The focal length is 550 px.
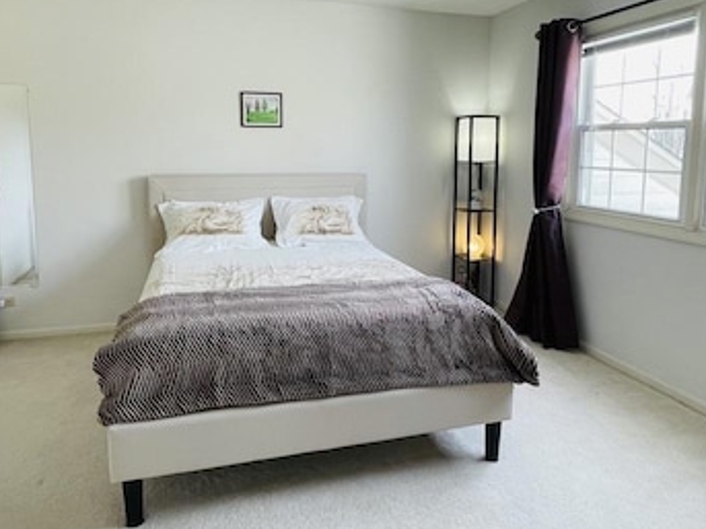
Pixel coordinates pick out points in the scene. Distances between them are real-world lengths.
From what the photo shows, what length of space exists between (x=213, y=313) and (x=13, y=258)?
8.03 ft

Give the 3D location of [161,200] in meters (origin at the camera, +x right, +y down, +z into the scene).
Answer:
(-1.41, -0.49, 4.03)

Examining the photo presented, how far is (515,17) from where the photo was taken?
13.9 ft

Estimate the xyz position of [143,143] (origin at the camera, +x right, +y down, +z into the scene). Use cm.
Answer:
(-155, -91, 399)

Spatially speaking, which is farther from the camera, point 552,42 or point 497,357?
point 552,42

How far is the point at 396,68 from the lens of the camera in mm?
4390

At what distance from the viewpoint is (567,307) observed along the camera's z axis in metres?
3.75

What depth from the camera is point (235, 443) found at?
2.16 meters

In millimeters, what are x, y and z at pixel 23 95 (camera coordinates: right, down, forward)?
(-2266, -1176, 3700)

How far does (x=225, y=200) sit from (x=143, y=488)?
240 cm

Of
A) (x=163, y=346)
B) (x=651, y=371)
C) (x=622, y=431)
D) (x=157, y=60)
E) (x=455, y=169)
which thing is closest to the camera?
(x=163, y=346)

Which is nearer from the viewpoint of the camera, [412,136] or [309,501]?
[309,501]

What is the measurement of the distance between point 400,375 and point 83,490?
136cm

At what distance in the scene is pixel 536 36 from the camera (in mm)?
3792

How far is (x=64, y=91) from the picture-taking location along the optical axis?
3.76 metres

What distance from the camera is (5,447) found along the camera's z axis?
103 inches

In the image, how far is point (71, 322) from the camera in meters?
4.11

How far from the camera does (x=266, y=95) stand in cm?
414

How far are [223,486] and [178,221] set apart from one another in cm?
205

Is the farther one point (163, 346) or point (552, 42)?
point (552, 42)

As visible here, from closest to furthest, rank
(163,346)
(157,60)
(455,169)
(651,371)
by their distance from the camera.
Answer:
1. (163,346)
2. (651,371)
3. (157,60)
4. (455,169)

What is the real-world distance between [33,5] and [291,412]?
3.33m

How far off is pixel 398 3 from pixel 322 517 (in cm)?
365
